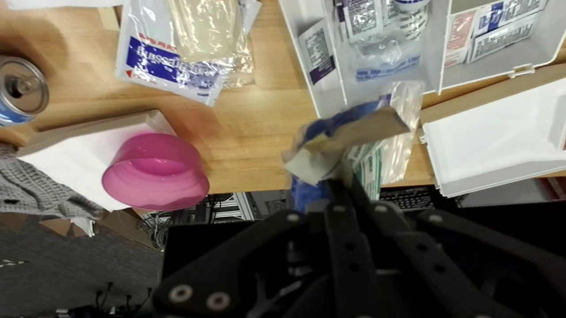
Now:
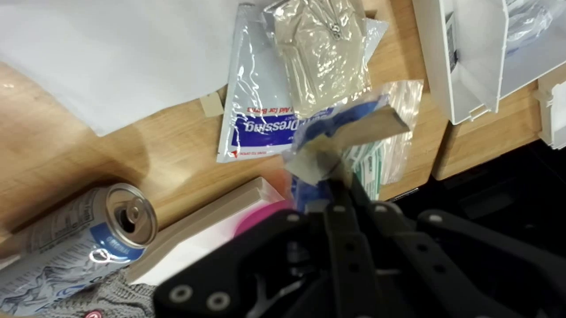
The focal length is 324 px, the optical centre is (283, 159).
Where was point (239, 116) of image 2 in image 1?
[131, 38]
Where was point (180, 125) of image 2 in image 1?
[83, 28]
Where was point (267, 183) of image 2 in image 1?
[164, 118]
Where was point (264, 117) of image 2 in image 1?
[155, 48]
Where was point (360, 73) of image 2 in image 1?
[238, 40]
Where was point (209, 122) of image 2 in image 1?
[109, 36]
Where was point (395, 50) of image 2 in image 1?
[277, 34]
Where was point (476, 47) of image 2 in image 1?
[333, 52]
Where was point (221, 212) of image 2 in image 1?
[111, 124]
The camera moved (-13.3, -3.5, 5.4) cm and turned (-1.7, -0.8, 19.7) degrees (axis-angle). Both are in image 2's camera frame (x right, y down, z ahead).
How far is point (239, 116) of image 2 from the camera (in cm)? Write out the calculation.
Same point in image 1: (131, 38)
Lens distortion: small
Corrected for the turn = (131, 38) rotated by (1.7, 0.8, -19.7) degrees = (102, 86)
Shift in x = 102 − 239 = -137 px
Pixels from centre = 102 − 283 = -181 px
Depth = (focal length × move right − pixels from centre × move ahead) ÷ shift = (324 × (-13.3) − (-181) × 5.4) ÷ (-137) = (-4309.2 − (-977.4)) ÷ (-137) = -3331.8 ÷ (-137) = 24.3 cm
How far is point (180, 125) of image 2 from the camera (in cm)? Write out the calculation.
Same point in image 1: (83, 28)
Lens distortion: small
Corrected for the turn = (83, 28) rotated by (1.7, 0.8, -19.7) degrees = (53, 93)
Shift in x = 53 − 180 = -127 px
Pixels from centre = 53 − 283 = -230 px
Depth = (focal length × move right − pixels from centre × move ahead) ÷ shift = (324 × (-13.3) − (-230) × 5.4) ÷ (-127) = (-4309.2 − (-1242)) ÷ (-127) = -3067.2 ÷ (-127) = 24.2 cm
